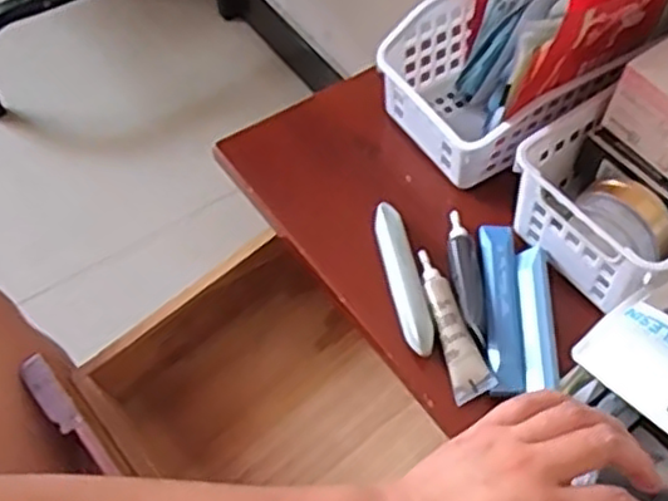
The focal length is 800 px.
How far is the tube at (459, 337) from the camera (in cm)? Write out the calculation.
Opposite edges: (421, 249), (464, 405)
Physical size ≈ 10.6 cm
Apparent size = sqrt((464 - 421)^2 + (405 - 249)^2) = 162 px
Distance from the camera = focal length * physical size / apparent size = 800 * 10.6 / 162 = 52.3 cm
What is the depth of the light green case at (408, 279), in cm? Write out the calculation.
Opposite edges: (381, 202), (425, 357)
Physical size ≈ 10.8 cm
Apparent size = sqrt((425 - 381)^2 + (357 - 202)^2) = 161 px
Distance from the camera = focal length * physical size / apparent size = 800 * 10.8 / 161 = 53.7 cm
